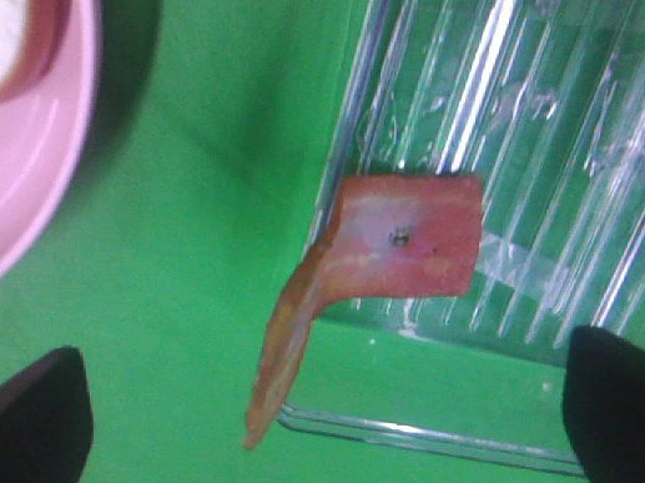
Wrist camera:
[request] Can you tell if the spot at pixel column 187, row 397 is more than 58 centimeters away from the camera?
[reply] Nope.
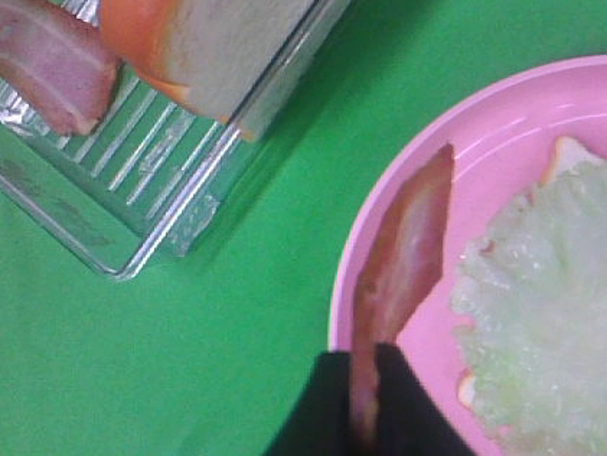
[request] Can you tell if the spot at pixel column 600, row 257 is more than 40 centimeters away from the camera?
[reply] Nope.
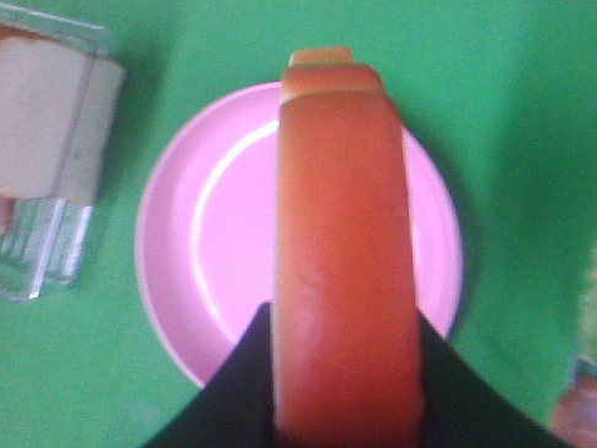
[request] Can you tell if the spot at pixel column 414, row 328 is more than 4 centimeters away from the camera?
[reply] Yep.
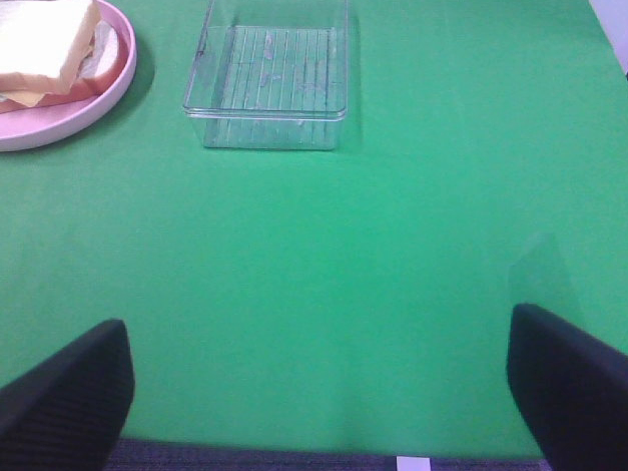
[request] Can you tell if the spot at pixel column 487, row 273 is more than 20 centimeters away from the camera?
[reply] Yep.
